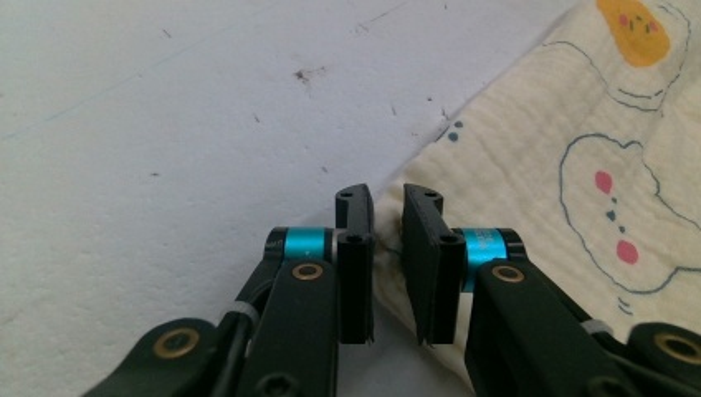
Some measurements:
Along the viewing direction, how far away is the point at column 349, row 248? Tell me briefly.
0.073 meters, roughly.
In this picture, how far from the camera is the point at column 40, row 374? Tell me briefly.
About 0.086 meters.
Between the point at column 199, row 197 and the point at column 121, row 103, what's the distance? Tell me briefly.
Around 0.049 meters, point to point.
Say which is more distant from the camera: the point at column 296, row 47 or the point at column 121, row 103. Tell me briefly.
The point at column 296, row 47, I'd say.
